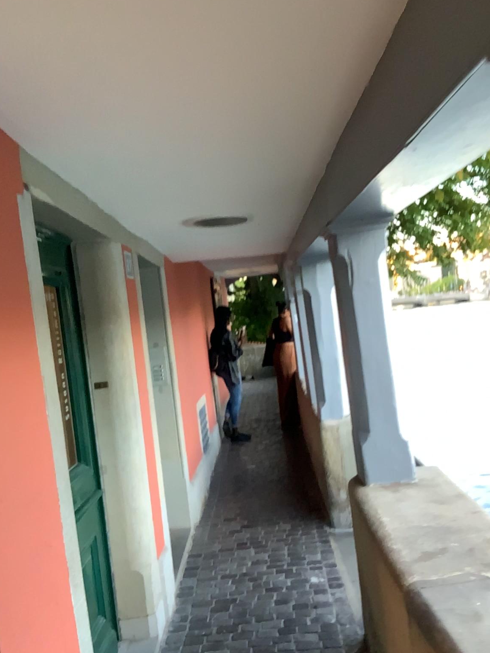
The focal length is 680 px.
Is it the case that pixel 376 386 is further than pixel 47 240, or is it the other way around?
pixel 376 386

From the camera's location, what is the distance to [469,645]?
4.73 ft

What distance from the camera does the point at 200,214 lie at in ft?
11.4

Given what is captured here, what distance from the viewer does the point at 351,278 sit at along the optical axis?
114 inches

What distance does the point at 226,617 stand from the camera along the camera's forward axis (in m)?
3.45

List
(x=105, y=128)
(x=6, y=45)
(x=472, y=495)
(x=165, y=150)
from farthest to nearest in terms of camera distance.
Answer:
(x=472, y=495)
(x=165, y=150)
(x=105, y=128)
(x=6, y=45)

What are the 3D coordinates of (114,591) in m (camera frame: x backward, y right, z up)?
(-3.20, -0.61, -1.25)

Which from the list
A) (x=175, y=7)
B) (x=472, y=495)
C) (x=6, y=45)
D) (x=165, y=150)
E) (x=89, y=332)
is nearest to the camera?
(x=175, y=7)

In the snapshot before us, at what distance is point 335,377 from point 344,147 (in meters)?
2.58

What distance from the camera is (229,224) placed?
3.83m

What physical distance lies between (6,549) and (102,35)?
44.4 inches

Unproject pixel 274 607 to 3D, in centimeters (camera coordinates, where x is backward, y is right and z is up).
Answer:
(-349, 15, -145)

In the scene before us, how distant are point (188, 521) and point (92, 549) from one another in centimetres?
214

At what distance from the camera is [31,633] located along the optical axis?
166cm

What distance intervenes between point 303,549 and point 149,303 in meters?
1.84

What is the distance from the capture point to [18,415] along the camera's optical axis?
67.6 inches

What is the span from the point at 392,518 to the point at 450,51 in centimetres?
172

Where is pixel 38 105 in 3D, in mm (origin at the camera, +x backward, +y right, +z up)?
(-1727, -515, 549)

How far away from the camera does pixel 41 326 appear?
202 cm

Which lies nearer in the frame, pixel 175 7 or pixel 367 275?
pixel 175 7

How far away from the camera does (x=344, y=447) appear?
4594 mm

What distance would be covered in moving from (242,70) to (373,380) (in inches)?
63.0

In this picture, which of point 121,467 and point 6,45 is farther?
point 121,467
